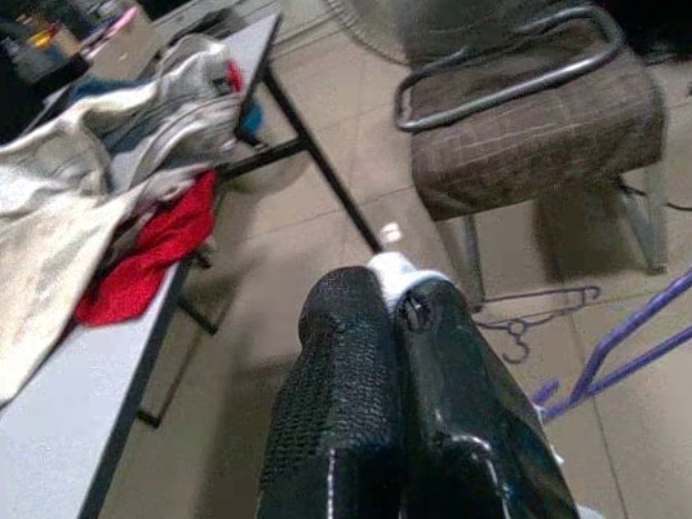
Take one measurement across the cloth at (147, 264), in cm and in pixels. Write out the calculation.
True size ≈ 17.4 cm
Endpoints: (91, 326), (213, 192)
Size in the image = √((213 - 91)² + (326 - 192)²) = 181 px
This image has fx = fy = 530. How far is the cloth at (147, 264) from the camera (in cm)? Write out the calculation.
Depth = focal length · true size / size in the image = 530 · 17.4 / 181 = 51.0 cm
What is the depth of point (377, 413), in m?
0.060
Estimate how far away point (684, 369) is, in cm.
88.4
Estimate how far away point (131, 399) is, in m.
0.388
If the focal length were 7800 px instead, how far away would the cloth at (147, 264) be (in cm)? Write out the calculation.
Depth = focal length · true size / size in the image = 7800 · 17.4 / 181 = 749.8 cm
